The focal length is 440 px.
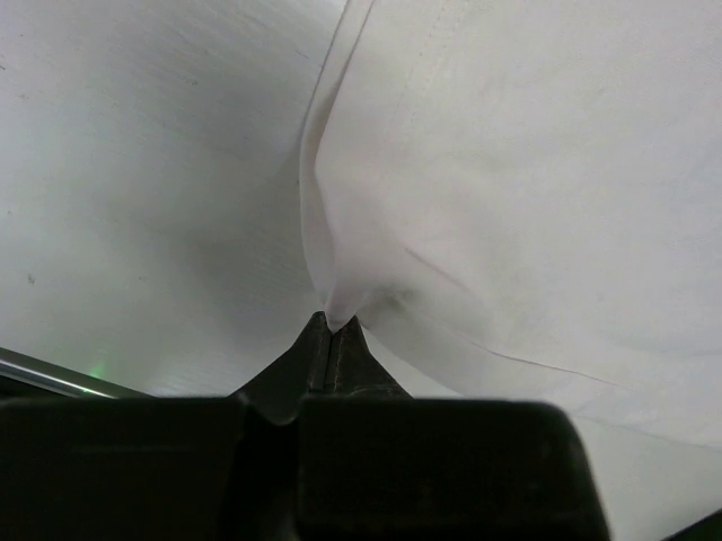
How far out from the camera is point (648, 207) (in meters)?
0.172

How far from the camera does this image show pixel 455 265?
18.2 cm

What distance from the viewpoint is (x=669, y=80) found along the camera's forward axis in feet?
0.479

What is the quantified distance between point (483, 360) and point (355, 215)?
0.333ft

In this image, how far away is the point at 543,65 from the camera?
0.142 meters

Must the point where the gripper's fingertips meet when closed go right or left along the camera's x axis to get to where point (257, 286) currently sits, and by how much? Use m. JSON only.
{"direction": "left", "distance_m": 0.034}

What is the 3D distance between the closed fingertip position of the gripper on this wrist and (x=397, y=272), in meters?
0.045

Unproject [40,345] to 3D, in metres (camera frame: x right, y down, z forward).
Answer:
(-0.141, 0.032, 0.198)

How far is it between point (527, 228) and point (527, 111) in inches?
1.81

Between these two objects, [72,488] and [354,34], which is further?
[354,34]

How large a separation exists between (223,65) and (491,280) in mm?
130

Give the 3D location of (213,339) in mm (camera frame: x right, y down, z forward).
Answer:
(-63, 29, 199)

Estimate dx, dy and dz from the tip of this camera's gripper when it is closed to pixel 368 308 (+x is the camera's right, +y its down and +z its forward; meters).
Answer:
(0.012, -0.002, 0.045)

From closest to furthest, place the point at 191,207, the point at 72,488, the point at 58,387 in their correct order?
the point at 72,488 → the point at 191,207 → the point at 58,387

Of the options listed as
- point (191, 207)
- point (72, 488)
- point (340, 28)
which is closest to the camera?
point (72, 488)

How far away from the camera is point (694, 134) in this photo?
0.156 m

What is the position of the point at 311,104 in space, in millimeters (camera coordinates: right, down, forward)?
(-13, -56, 146)

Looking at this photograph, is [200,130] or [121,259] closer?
[200,130]

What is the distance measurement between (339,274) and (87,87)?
10.7cm

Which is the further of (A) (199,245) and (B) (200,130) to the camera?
(A) (199,245)

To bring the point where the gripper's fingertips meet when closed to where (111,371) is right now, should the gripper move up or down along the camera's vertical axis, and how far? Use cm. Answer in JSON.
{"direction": "down", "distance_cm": 2.9}

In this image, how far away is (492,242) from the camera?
0.178 m

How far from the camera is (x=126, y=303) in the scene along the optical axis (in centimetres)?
18.7

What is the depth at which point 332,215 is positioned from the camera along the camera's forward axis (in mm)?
167

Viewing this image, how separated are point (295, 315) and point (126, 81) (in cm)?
10.7

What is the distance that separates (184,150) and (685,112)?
174 mm

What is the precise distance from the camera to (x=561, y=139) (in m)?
0.156
